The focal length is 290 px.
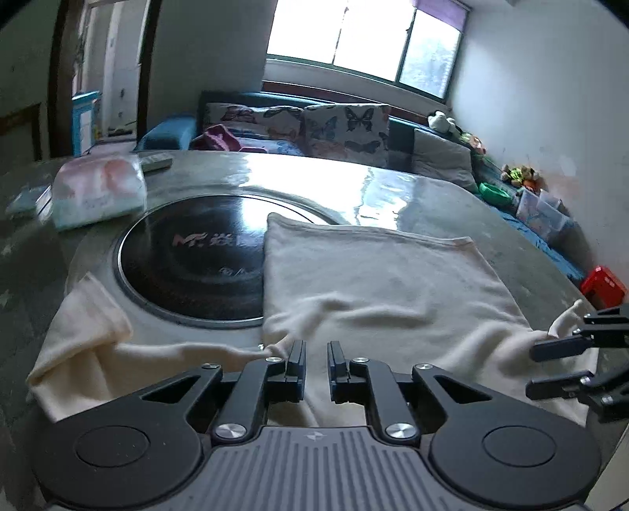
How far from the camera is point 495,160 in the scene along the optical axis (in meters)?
2.159

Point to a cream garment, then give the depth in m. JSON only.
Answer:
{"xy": [373, 291], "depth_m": 0.261}

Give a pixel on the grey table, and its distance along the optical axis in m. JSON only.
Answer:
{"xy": [393, 188], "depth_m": 0.547}

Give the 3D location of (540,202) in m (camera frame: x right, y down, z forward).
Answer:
(1.588, -0.516, 1.554)

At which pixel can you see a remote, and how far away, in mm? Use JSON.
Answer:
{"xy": [157, 161], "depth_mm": 404}

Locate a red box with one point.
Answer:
[603,286]

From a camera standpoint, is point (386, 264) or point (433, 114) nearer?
point (386, 264)

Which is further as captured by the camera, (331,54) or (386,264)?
(331,54)

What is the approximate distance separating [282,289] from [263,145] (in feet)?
4.830

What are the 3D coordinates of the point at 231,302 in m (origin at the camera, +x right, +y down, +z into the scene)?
(-0.067, 0.021, 0.226)

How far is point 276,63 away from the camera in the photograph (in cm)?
200.2

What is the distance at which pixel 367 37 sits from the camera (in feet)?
6.819

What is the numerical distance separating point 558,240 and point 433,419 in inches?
87.28

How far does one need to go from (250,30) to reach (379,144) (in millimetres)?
1214

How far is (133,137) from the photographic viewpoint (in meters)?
2.806

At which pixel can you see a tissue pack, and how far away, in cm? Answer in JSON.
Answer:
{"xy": [98, 188], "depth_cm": 24.0}

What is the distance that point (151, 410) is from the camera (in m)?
0.062

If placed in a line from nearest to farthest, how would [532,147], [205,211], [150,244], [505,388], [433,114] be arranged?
[505,388] < [150,244] < [205,211] < [532,147] < [433,114]

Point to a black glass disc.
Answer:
(188,267)

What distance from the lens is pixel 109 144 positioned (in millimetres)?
2563

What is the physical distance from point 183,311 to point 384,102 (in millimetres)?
2919

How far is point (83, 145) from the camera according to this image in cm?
211.7

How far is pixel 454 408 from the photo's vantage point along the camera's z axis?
0.064m
